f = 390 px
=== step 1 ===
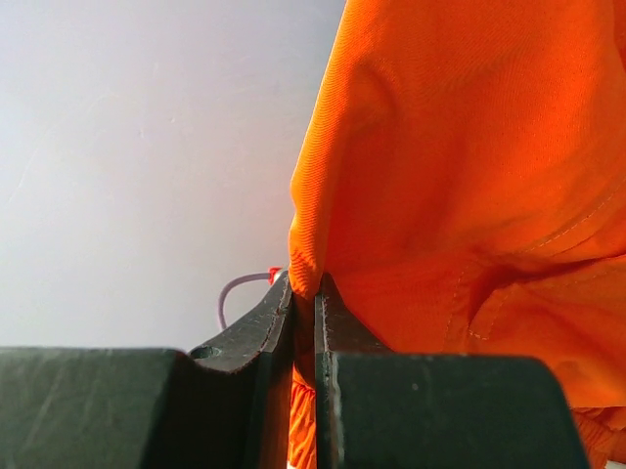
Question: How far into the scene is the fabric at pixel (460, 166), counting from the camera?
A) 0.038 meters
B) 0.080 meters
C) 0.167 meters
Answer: C

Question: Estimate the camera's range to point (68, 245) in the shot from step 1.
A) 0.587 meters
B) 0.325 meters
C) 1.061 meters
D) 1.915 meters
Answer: A

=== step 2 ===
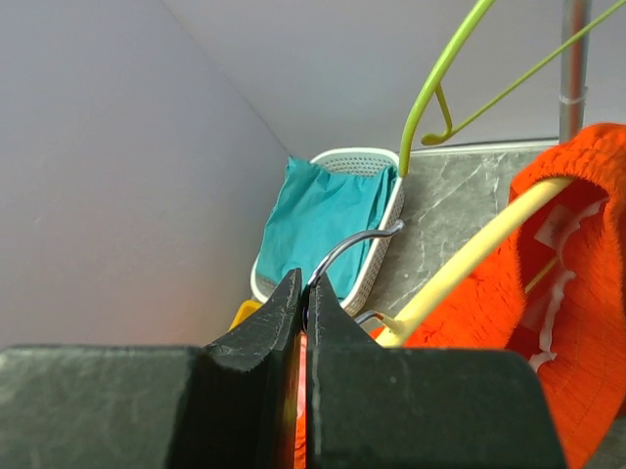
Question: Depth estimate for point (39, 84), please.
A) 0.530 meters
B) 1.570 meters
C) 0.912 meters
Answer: A

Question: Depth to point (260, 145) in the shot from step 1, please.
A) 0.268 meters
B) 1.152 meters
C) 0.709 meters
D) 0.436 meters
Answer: C

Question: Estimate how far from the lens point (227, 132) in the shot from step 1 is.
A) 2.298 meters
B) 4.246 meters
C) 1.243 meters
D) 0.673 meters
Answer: D

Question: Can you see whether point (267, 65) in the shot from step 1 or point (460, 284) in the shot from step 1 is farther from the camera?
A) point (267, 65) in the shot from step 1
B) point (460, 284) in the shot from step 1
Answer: A

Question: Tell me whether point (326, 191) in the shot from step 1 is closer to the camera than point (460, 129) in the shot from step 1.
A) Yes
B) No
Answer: A

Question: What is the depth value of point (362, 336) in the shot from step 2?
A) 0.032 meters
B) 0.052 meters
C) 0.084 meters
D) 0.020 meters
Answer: C

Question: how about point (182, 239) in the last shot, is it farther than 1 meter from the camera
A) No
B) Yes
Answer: A

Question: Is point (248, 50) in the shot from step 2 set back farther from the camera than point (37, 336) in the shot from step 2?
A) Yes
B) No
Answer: A

